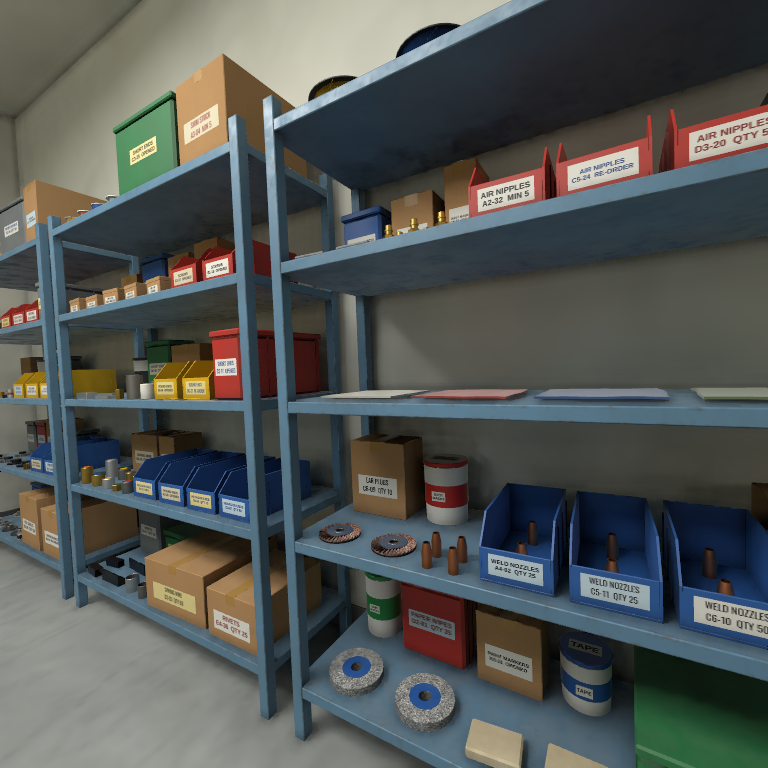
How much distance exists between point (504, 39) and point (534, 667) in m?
1.39

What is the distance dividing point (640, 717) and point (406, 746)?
0.50 metres

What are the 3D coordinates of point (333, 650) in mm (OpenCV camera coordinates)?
(-153, 808, 1183)

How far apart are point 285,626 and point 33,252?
2.02 meters

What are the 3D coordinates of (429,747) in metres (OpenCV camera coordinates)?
(0.101, 0.810, 0.870)

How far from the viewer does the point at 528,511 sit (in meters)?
1.01

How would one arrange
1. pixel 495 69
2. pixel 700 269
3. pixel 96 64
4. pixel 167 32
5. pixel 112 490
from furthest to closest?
1. pixel 96 64
2. pixel 167 32
3. pixel 112 490
4. pixel 700 269
5. pixel 495 69

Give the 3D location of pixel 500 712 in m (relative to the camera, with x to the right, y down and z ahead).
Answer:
(0.284, 0.799, 0.950)

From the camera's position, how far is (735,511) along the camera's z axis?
805 mm

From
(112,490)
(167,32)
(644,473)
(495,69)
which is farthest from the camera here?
(167,32)

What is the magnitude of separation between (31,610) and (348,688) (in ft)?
5.33

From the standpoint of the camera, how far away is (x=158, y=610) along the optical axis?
1.42 meters

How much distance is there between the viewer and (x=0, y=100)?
2.63m

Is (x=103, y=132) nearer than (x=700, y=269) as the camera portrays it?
No

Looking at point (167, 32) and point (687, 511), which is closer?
point (687, 511)

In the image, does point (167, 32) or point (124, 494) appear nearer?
point (124, 494)

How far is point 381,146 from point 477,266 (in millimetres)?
438

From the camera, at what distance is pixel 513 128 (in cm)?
102.1

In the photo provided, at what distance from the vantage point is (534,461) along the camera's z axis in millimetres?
1133

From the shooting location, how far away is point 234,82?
1.13 m

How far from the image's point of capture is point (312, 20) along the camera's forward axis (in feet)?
4.74

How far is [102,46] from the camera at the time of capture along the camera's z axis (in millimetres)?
2179

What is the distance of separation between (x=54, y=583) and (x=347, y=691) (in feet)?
5.91
